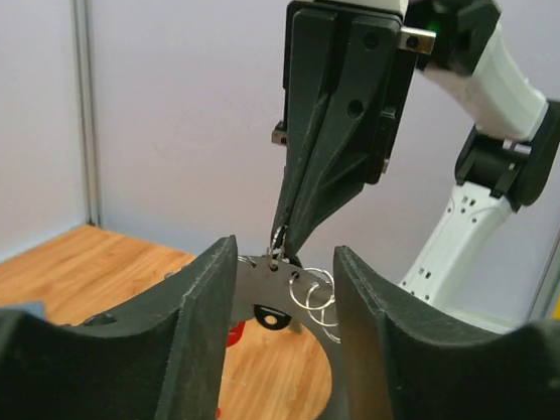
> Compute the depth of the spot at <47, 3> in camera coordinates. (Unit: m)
0.776
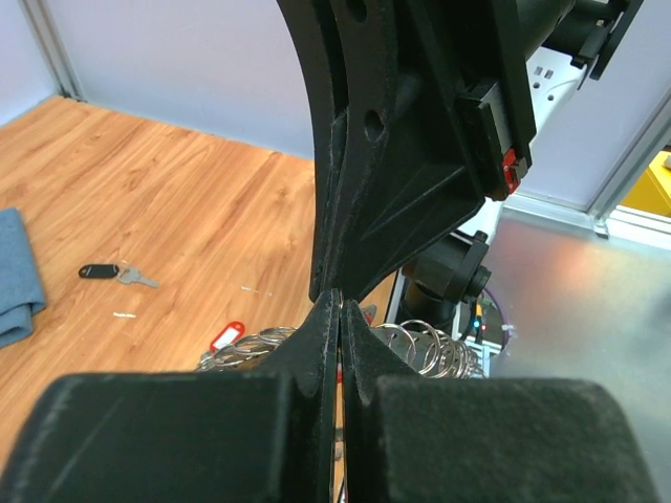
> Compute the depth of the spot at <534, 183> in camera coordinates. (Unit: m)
0.692
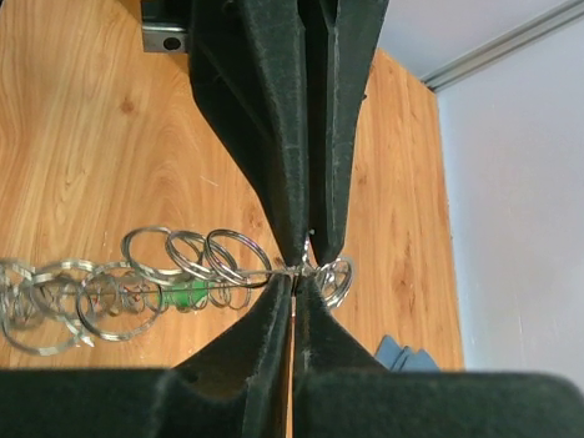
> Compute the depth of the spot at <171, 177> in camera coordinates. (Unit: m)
0.471
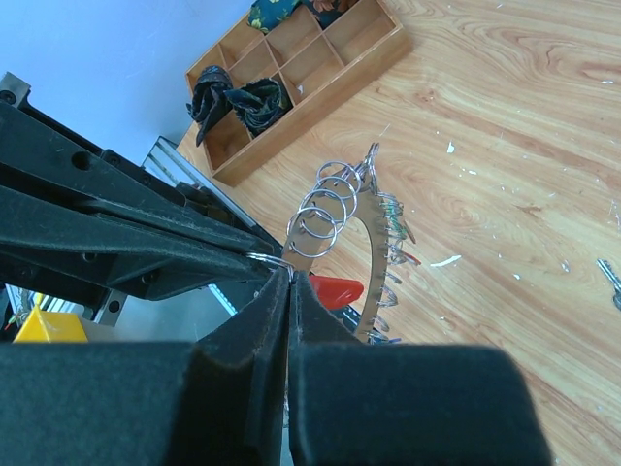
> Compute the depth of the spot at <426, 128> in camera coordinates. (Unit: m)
0.474
